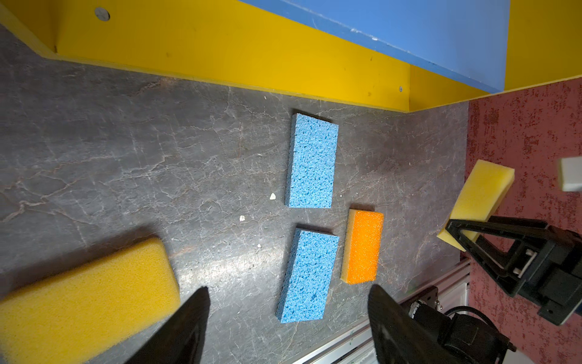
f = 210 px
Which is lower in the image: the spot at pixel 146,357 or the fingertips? the spot at pixel 146,357
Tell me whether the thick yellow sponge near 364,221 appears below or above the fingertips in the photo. above
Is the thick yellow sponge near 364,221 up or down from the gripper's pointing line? down
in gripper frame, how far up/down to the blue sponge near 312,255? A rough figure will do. 14 centimeters down
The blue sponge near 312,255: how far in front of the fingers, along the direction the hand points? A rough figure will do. ~16 centimeters
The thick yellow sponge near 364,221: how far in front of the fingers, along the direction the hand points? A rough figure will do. ~22 centimeters
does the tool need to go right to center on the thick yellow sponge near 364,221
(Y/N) Y
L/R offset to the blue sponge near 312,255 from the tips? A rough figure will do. 4 centimeters to the right
